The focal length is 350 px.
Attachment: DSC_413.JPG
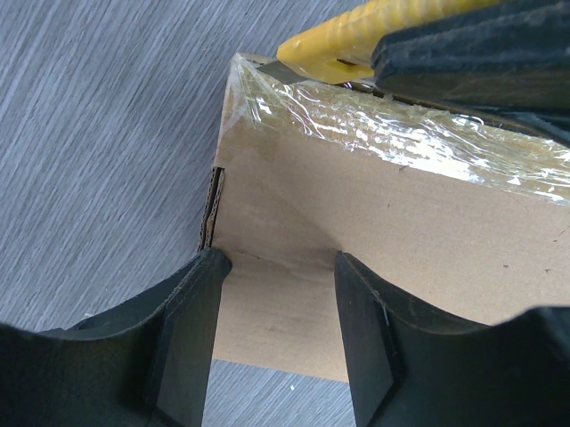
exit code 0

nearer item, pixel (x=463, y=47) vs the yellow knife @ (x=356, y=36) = pixel (x=463, y=47)
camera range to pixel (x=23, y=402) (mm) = 40
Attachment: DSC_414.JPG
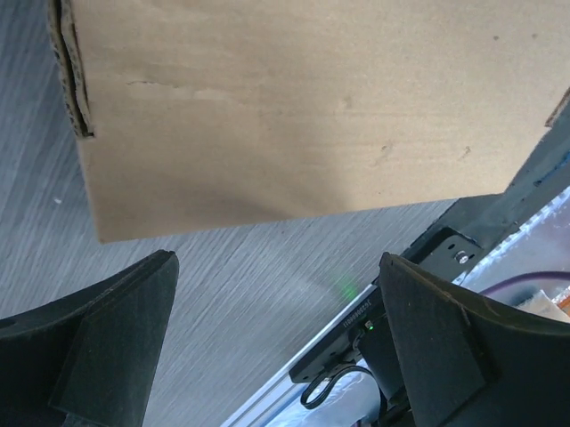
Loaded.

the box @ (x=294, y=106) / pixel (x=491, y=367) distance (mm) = 86
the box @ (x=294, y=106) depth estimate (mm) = 111
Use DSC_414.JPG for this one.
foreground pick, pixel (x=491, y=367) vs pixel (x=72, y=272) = pixel (x=491, y=367)
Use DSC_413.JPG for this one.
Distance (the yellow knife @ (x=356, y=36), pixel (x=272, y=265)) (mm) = 102
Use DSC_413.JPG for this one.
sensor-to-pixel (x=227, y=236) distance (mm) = 147
